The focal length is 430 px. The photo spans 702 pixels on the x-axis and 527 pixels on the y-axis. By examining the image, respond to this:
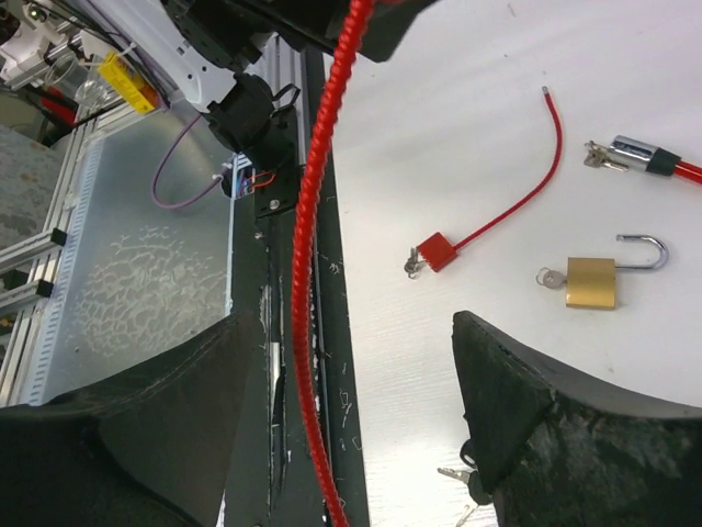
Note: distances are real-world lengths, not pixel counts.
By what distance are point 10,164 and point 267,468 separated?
7.615ft

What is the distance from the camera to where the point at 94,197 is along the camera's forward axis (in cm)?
81.4

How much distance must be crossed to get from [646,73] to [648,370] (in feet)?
1.08

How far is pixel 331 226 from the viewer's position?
1.851ft

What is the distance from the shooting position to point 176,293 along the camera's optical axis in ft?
2.02

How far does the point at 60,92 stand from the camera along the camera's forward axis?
3.476 ft

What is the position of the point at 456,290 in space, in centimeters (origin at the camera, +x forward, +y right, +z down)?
(45.3, 10.7, 2.3)

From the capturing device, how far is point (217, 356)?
11.0 cm

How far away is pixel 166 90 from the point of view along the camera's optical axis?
843mm

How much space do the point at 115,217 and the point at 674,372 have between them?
81.8 centimetres

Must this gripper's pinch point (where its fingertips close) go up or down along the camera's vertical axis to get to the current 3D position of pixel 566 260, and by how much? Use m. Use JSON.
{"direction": "up", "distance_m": 0.026}

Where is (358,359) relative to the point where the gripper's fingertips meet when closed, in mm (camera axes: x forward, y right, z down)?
(317, 4, 80)

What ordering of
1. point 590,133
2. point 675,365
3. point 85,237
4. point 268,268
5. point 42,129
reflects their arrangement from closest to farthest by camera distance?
1. point 675,365
2. point 590,133
3. point 268,268
4. point 85,237
5. point 42,129

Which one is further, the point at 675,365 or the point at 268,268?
the point at 268,268

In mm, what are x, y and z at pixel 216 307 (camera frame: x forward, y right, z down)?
(573, -185, 53)

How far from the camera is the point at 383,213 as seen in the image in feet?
1.75

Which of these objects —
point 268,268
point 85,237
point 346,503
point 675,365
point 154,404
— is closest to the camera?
point 154,404

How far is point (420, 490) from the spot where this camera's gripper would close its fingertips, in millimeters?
309

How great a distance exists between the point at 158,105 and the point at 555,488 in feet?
3.14

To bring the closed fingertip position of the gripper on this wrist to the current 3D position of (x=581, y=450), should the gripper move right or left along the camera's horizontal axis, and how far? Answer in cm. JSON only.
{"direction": "right", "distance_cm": 3.5}

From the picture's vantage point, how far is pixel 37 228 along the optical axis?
6.624 feet

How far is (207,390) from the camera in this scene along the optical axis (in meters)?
0.10

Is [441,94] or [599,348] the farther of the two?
[441,94]

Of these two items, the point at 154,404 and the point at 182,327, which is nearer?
the point at 154,404

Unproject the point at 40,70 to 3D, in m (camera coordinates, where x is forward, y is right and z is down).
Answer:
(1.179, -0.874, -0.549)

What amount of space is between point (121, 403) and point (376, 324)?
41.1 centimetres

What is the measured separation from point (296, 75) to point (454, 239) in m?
0.43
